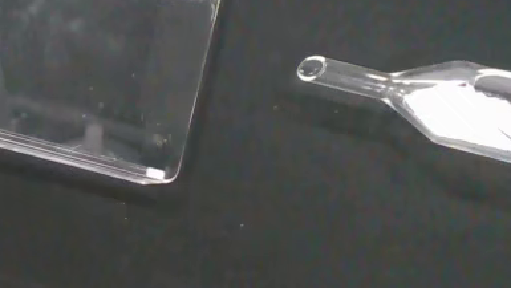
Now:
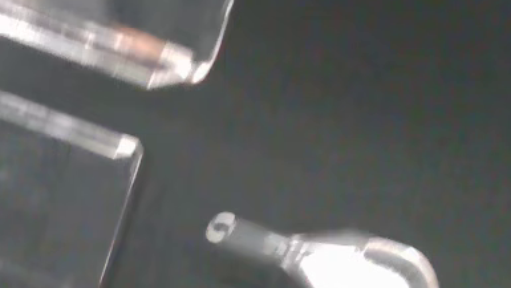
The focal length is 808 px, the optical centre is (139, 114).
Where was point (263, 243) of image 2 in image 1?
[361, 78]
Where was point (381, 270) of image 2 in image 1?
[495, 100]
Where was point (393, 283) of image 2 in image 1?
[509, 113]
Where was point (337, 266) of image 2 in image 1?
[446, 98]
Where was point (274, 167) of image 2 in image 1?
out of view
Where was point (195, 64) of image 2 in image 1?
out of view
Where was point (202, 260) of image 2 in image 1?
[295, 100]
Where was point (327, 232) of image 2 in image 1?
[433, 60]
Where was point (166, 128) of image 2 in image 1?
out of view
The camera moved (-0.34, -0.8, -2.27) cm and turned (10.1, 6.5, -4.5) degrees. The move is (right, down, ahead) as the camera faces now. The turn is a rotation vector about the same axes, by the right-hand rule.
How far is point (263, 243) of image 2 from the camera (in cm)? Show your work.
Match in image 1: (361, 78)
Lens distortion: small
Corrected for the turn = (361, 78) rotated by (-10.1, -6.5, 4.5) degrees = (263, 234)
Shift in y = 234 - 243 = -9 px, too small to triangulate
Depth by eye ≈ 37.5 cm
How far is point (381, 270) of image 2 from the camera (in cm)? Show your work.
Match in image 1: (495, 100)
Lens distortion: small
Corrected for the turn = (495, 100) rotated by (-10.1, -6.5, 4.5) degrees = (389, 265)
Shift in x = 389 - 381 = 8 px, too small to triangulate
Depth by eye ≈ 37.5 cm
